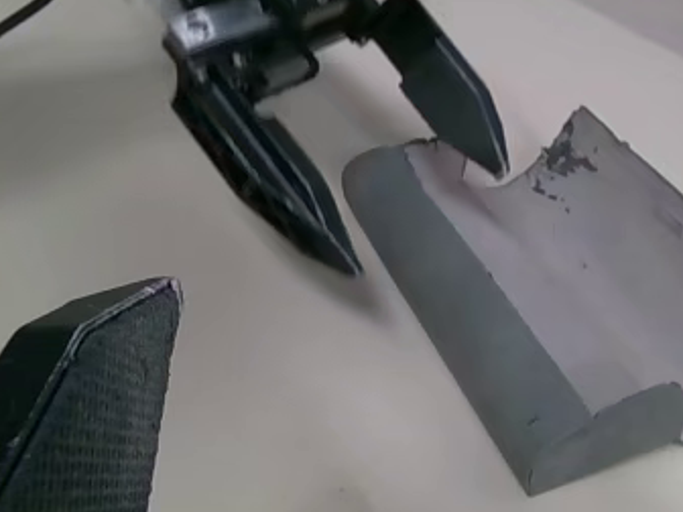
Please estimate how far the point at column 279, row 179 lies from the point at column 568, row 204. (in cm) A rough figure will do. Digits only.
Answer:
14
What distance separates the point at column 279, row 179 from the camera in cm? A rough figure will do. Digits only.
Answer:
25
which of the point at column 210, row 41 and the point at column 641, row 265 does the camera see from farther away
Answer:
point at column 641, row 265
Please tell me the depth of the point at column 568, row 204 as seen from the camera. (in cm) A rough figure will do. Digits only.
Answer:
33
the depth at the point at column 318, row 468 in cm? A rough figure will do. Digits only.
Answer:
23
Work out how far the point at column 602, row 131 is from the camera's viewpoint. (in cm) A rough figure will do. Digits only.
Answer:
33
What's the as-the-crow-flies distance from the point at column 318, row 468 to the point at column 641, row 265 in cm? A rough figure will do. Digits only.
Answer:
15
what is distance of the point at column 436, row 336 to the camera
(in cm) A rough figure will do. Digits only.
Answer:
27
